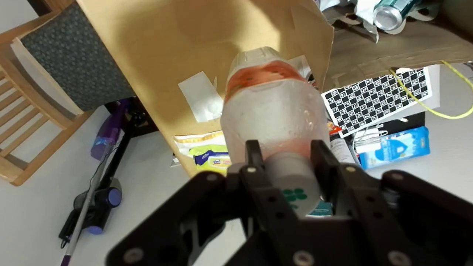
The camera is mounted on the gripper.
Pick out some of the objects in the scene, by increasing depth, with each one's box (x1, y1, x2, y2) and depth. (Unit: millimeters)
1. cardboard box: [323, 18, 473, 91]; 507 mm
2. checkered calibration board: [322, 69, 432, 137]; 857 mm
3. blue wipes packet: [360, 126, 430, 170]; 936 mm
4. wooden chair: [0, 13, 92, 186]; 1163 mm
5. purple vacuum cleaner: [59, 99, 143, 266]; 1285 mm

